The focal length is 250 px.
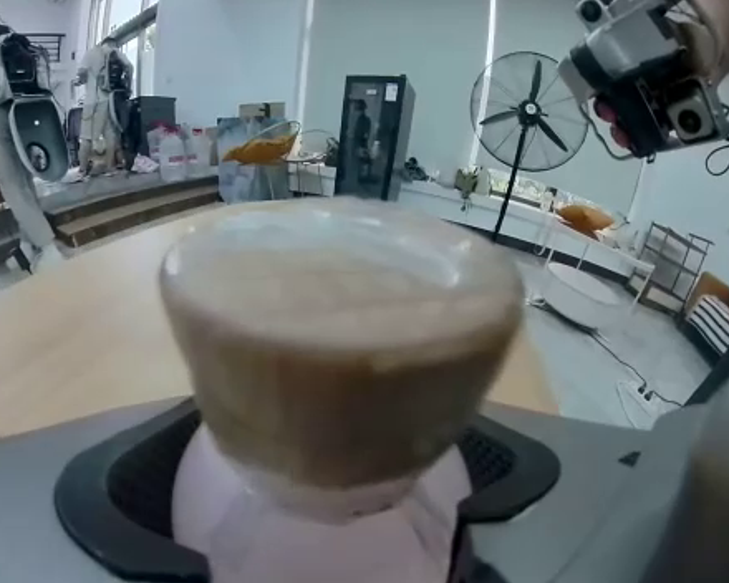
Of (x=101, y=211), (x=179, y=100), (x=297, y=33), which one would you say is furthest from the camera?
(x=179, y=100)

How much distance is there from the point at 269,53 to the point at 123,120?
1829mm

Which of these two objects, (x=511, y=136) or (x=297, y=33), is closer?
(x=511, y=136)

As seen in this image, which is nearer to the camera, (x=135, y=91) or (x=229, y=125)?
(x=229, y=125)

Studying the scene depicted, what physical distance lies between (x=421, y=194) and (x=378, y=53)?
4.733ft

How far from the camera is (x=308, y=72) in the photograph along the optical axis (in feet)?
6.418

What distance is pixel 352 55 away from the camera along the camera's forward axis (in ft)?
5.981

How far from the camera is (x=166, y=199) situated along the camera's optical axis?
5.512ft

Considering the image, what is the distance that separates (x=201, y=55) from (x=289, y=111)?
154.8 centimetres

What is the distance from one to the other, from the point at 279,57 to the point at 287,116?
0.670 metres

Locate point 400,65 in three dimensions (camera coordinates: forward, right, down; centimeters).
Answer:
(181.3, 41.9, -207.6)

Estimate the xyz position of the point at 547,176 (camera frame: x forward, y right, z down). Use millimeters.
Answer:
(2057, 1810, -1048)

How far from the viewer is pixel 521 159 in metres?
1.432

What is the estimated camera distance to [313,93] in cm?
206.8

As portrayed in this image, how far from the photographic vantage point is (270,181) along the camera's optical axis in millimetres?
2090

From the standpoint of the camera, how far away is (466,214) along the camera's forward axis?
224.1cm

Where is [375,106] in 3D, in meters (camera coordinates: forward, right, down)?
(1.328, 0.105, -1.143)

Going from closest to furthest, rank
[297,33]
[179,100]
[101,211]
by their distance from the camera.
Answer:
[101,211] → [297,33] → [179,100]

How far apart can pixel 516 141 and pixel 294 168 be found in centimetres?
205.0

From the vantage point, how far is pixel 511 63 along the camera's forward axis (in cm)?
118.0

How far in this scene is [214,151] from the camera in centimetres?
233.6

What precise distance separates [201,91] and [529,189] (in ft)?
12.811

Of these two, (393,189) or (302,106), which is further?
(302,106)
